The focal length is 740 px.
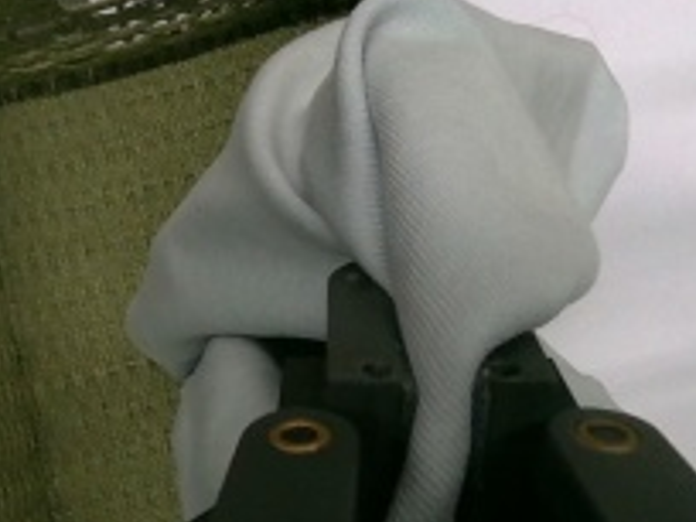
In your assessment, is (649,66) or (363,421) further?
(649,66)

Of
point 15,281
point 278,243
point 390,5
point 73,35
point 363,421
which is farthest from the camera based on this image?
point 15,281

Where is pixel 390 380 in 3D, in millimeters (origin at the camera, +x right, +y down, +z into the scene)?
(5, 13, 83)

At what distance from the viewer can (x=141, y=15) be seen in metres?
0.411

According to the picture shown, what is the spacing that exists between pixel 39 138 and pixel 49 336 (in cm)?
12.1

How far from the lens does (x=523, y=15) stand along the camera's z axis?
1.525 feet

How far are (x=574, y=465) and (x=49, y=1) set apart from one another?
388mm

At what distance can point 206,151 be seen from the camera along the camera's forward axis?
448mm

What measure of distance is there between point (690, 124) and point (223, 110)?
28.6 cm

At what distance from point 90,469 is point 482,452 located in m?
0.397

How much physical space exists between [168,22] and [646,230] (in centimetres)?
30.8

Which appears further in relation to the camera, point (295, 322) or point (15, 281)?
point (15, 281)

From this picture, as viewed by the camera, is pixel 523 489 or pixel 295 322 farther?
pixel 295 322

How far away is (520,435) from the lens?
0.083 m

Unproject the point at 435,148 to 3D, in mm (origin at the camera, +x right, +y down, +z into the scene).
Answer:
(11, -14, 95)

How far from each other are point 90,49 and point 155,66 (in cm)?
4.2

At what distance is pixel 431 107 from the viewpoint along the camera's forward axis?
98 mm

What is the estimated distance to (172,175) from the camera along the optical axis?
0.447 metres

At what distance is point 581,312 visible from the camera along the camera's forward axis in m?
0.447

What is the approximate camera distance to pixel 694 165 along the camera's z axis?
456 millimetres

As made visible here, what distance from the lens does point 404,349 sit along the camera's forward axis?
0.300 feet

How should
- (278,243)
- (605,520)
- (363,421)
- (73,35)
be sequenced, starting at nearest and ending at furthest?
(605,520)
(363,421)
(278,243)
(73,35)

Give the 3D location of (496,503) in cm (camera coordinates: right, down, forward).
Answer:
(1.7, 2.8, 8.4)
